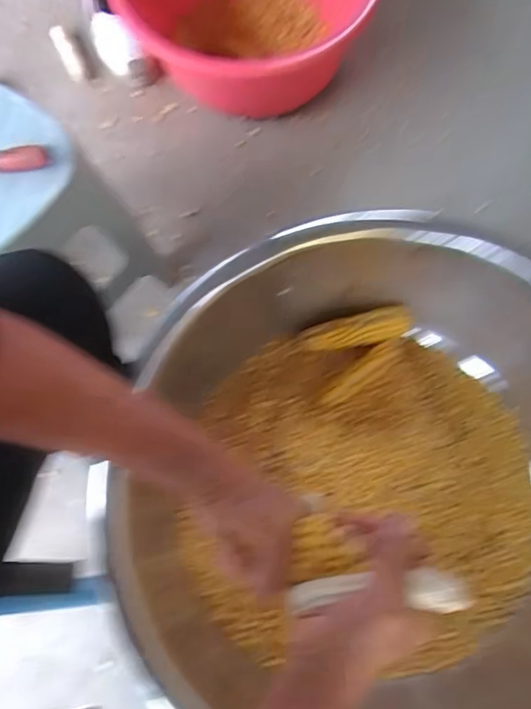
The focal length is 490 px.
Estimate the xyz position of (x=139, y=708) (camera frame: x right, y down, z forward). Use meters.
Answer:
(-0.177, 0.500, 0.671)

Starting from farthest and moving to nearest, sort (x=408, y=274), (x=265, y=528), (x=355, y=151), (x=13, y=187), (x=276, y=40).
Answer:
(x=276, y=40) > (x=355, y=151) > (x=408, y=274) > (x=13, y=187) > (x=265, y=528)

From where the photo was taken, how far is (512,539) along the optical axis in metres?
0.712

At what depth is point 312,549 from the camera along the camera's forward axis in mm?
335

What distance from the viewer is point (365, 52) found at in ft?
3.421

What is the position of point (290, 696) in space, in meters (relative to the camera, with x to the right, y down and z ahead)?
(0.015, 0.211, 0.288)

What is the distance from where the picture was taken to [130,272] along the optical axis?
83.6 centimetres

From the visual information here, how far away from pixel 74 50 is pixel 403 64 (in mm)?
657

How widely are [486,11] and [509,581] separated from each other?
116.2cm

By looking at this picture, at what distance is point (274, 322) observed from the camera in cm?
83.5

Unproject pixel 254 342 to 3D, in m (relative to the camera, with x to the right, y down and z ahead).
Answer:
(-0.017, -0.019, 0.847)

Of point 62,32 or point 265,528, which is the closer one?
point 265,528

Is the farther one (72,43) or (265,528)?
(72,43)

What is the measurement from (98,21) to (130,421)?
38.30 inches

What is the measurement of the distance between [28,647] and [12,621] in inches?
3.32

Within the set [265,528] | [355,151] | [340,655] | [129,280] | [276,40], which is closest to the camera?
[340,655]

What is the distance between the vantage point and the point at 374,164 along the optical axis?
3.158 ft

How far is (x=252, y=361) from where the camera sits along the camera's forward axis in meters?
0.799

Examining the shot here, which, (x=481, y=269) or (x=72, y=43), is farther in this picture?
(x=72, y=43)

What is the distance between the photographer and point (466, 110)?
3.000 feet

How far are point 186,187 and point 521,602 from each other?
0.900m

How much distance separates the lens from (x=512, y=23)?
109.0cm

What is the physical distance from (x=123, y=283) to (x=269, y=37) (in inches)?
25.69
